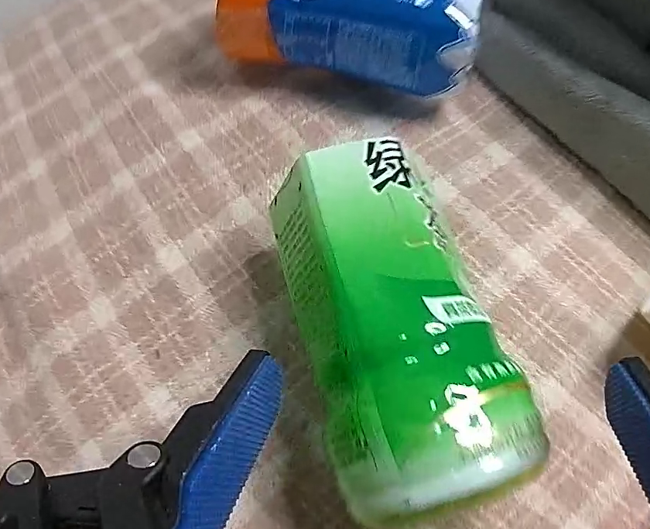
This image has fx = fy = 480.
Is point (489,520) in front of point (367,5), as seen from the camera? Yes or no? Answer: Yes
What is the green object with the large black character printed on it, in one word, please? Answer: Bottle
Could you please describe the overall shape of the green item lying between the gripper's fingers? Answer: It is long and boxy, with flat sides and softened edges.
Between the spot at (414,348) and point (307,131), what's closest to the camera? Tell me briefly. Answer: the spot at (414,348)
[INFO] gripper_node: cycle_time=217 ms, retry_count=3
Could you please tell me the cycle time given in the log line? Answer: 217 ms
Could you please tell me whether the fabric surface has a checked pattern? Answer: Yes, it does.
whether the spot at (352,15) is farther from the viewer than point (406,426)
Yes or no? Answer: Yes
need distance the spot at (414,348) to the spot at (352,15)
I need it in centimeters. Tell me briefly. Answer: Looks like 14.4 cm.
